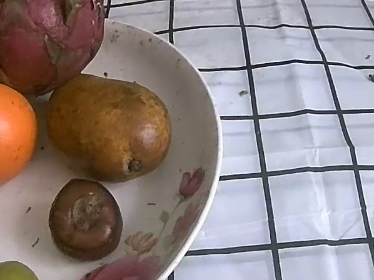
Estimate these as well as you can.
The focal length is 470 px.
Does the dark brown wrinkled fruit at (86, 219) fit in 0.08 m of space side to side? Yes.
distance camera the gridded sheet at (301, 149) Depth: 23.7 cm.
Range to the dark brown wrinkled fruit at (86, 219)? Looks like 18.9 cm.
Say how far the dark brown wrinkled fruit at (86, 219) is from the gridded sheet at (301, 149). roughly 11.3 cm
